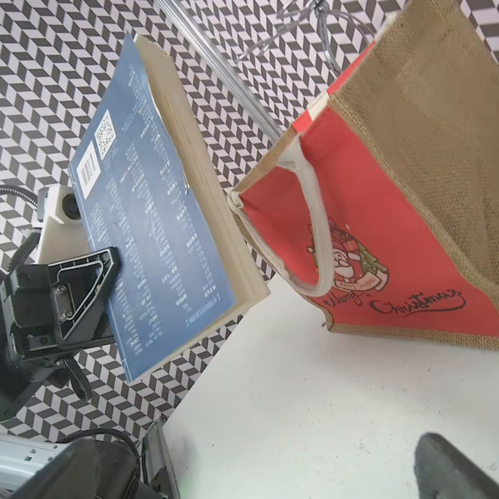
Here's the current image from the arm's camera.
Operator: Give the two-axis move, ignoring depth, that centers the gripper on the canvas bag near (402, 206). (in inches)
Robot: 5.0 inches right; 0.6 inches up.
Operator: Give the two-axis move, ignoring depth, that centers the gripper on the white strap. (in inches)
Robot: 1.8 inches right; 1.6 inches up.
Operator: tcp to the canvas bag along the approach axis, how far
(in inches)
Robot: 6.6 inches.
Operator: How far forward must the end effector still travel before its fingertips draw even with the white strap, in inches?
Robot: 7.6 inches.
